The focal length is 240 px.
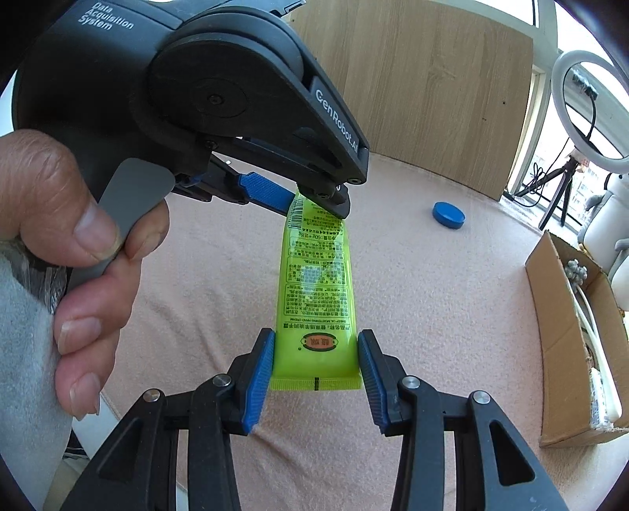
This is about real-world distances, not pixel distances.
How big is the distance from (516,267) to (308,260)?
295 mm

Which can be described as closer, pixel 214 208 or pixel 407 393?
pixel 407 393

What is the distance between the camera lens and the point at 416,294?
8.30 inches

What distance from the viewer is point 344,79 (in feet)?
1.297

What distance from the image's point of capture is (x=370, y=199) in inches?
12.59

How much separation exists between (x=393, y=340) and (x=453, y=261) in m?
0.133

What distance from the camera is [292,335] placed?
0.377ft

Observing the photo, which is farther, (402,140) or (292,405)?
(402,140)

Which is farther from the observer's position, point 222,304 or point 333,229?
point 222,304

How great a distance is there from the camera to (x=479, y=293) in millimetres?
214

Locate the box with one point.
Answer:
[550,315]

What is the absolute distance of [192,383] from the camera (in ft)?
0.481

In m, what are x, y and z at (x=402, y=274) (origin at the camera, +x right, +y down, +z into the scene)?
(0.085, 0.002, 0.226)

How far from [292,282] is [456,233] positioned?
0.256 m

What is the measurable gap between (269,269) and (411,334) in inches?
5.46

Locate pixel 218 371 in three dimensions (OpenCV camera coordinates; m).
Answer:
(-0.070, 0.071, 0.155)

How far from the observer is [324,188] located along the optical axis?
118mm

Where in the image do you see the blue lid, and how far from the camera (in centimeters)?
[448, 214], 29.0 centimeters

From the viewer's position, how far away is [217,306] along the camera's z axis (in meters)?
0.194
